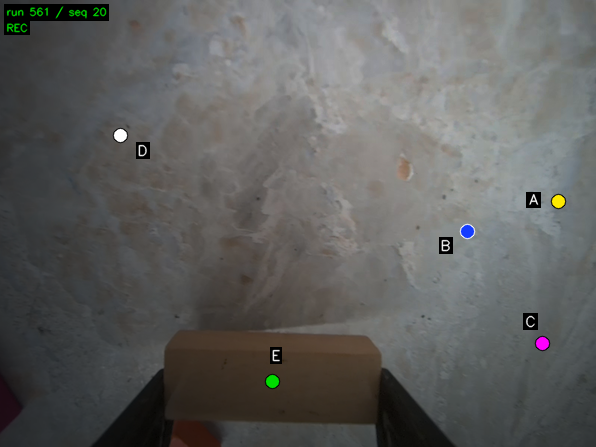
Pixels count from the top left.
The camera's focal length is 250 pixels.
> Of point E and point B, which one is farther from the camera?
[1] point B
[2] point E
1
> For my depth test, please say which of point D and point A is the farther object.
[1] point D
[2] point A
2
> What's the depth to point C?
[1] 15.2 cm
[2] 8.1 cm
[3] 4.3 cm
1
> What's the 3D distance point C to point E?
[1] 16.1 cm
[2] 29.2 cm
1
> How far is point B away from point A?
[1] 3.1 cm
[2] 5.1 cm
2
